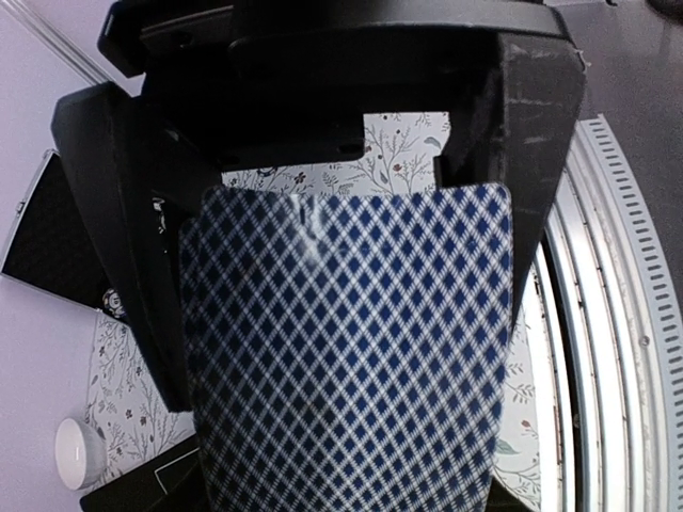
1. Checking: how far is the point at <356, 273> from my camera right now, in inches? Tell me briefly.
The depth of the point at <356, 273> is 2.1 inches.
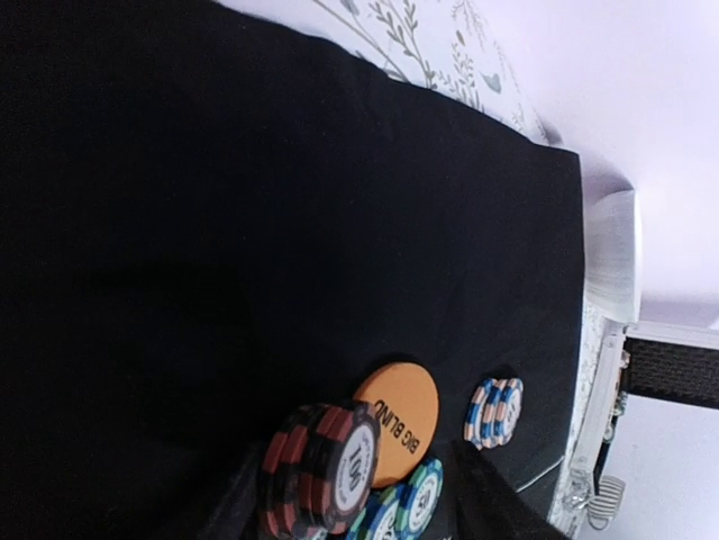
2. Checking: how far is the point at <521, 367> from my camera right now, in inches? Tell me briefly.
The depth of the point at <521, 367> is 8.2 inches.
